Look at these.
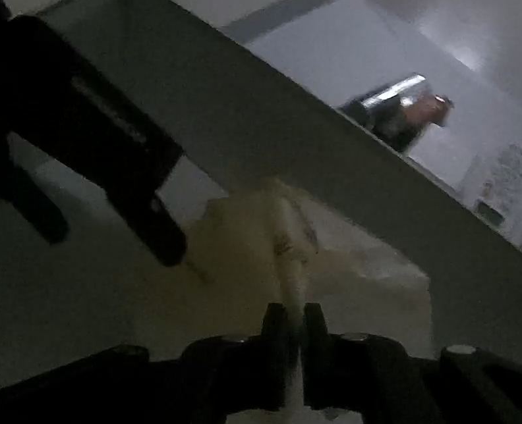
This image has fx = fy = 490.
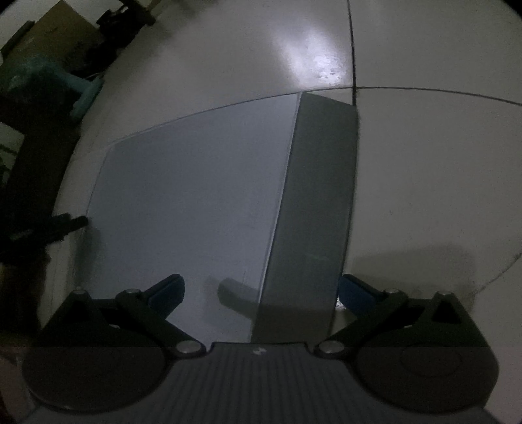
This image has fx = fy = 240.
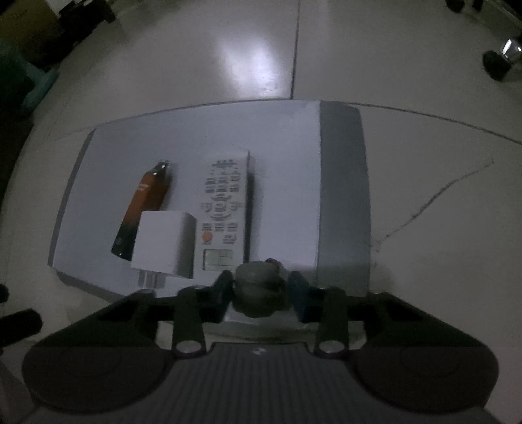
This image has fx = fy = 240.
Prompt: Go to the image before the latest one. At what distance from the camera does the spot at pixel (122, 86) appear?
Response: 0.673 metres

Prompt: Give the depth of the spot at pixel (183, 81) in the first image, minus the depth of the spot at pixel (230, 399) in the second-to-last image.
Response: 0.319 metres

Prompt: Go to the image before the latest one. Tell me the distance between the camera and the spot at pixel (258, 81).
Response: 0.316 metres

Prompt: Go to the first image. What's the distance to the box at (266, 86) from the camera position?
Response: 0.305 metres

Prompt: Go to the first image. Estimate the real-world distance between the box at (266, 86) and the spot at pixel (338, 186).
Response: 0.079 metres

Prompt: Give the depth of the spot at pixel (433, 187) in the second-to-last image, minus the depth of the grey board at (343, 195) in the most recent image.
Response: -0.055 metres

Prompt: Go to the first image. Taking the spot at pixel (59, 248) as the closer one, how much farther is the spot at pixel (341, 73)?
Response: 0.137 metres

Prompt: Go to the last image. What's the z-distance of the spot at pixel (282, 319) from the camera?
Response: 0.204 metres

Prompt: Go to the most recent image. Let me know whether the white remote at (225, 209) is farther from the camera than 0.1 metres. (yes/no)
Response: Yes

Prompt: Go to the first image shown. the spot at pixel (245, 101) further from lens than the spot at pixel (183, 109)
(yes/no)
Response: No

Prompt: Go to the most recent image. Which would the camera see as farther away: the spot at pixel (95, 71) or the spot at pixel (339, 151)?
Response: The spot at pixel (95, 71)

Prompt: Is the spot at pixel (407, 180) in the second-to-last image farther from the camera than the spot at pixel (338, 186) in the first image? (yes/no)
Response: No

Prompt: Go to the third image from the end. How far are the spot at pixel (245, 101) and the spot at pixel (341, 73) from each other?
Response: 0.187 metres

